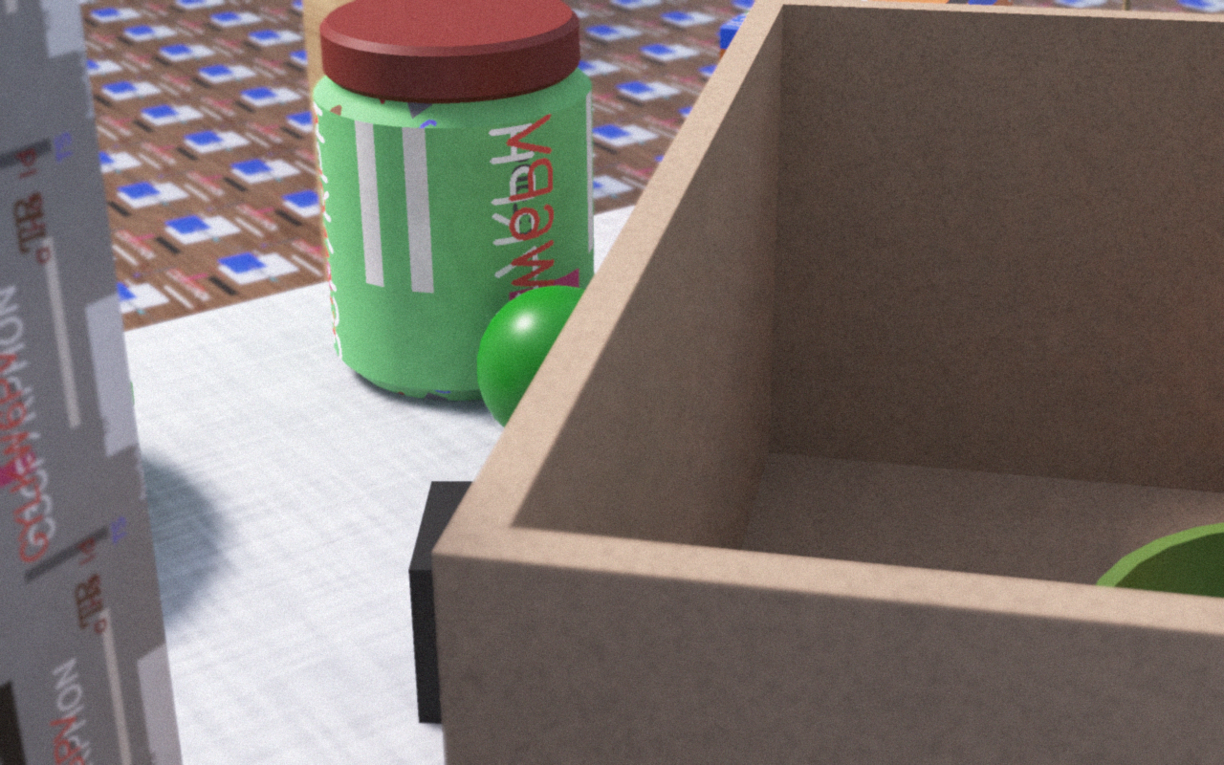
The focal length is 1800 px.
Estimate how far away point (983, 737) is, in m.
0.190
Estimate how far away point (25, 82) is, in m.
0.201
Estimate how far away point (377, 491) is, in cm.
45.7
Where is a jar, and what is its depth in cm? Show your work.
Pixel: (448, 178)
Endpoints: (323, 201), (593, 197)
Size in pixels = √((593 − 323)² + (201 − 197)²) = 270 px
Physical size ≈ 7.4 cm
Depth = focal length × physical size ÷ size in pixels = 1800 × 7.4 ÷ 270 = 49.3 cm
